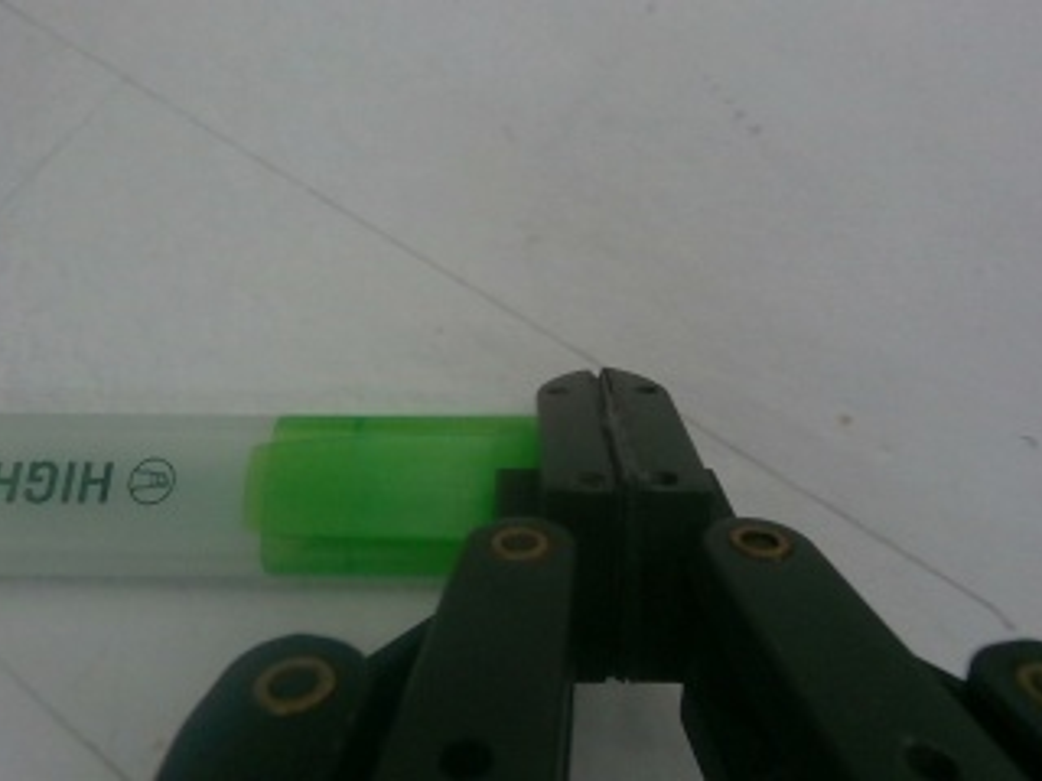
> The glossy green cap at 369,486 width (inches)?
0.8 inches.
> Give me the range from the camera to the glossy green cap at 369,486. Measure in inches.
3.5 inches.
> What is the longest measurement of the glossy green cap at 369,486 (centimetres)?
3.1 centimetres.
